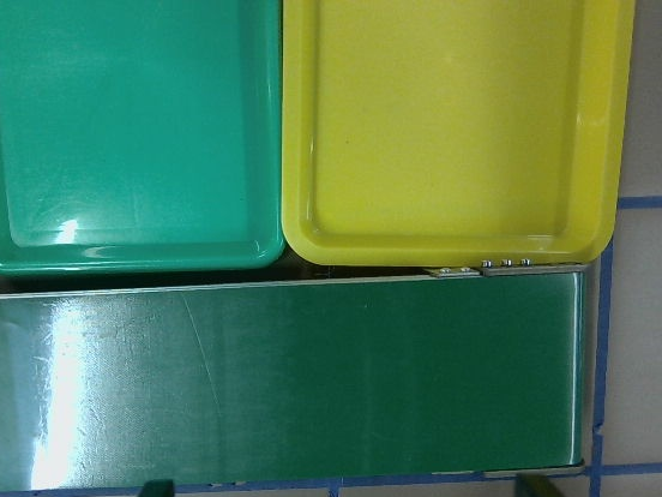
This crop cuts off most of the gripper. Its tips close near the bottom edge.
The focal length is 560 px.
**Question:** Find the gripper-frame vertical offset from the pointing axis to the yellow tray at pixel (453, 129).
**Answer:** 15.4 cm up

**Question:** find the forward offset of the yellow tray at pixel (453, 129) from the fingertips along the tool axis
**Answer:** 31.4 cm

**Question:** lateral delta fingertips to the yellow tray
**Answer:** 11.3 cm to the right

